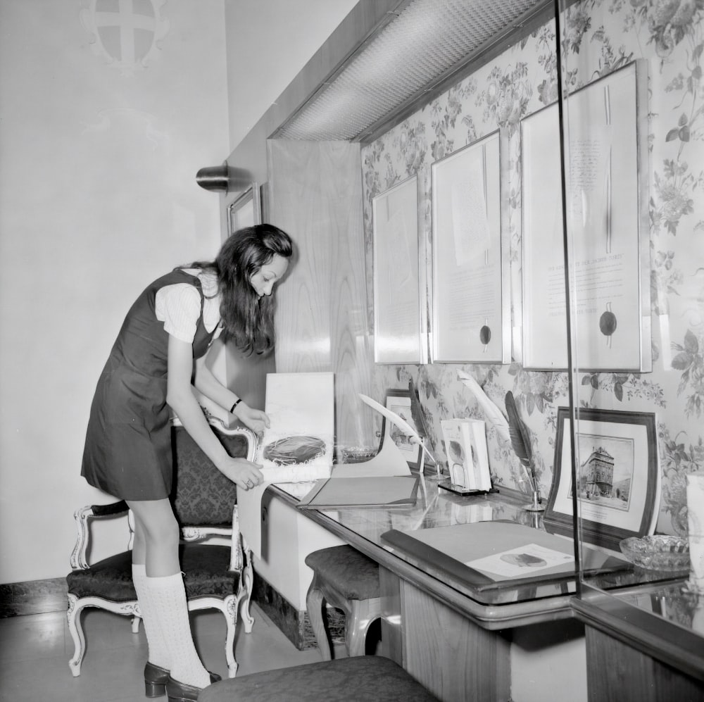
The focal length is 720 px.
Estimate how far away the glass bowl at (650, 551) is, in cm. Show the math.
Opposite edges: (620, 550), (689, 550)
Actual size parallel to the image plane ≈ 10.2 cm
Size in the image = 689 − 620 = 69 px
Depth = focal length × actual size / size in the image = 720 × 10.2 / 69 = 106.4 cm
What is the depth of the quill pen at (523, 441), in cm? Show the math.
Opposite edges: (513, 395), (531, 488)
Actual size parallel to the image plane ≈ 25.1 cm
Size in the image = √((531 − 513)² + (488 − 395)²) = 95 px
Depth = focal length × actual size / size in the image = 720 × 25.1 / 95 = 190.2 cm
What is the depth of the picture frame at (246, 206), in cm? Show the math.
Opposite edges: (258, 184), (229, 235)
Actual size parallel to the image plane ≈ 27.9 cm
Size in the image = √((258 − 229)² + (235 − 184)²) = 59 px
Depth = focal length × actual size / size in the image = 720 × 27.9 / 59 = 340.5 cm
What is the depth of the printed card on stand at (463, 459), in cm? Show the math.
Opposite edges: (461, 418), (469, 491)
Actual size parallel to the image plane ≈ 20.8 cm
Size in the image = √((469 − 461)² + (491 − 418)²) = 73 px
Depth = focal length × actual size / size in the image = 720 × 20.8 / 73 = 205.2 cm
